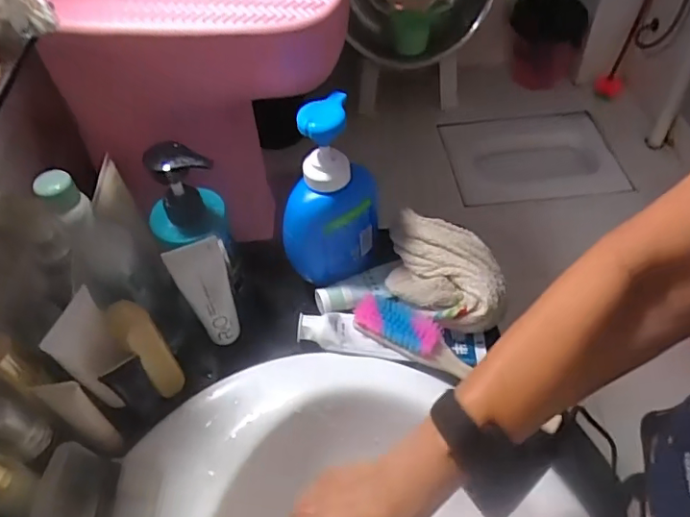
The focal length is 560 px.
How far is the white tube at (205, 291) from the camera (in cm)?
54.5
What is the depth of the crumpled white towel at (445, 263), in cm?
58.7
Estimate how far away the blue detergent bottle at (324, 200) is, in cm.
57.5
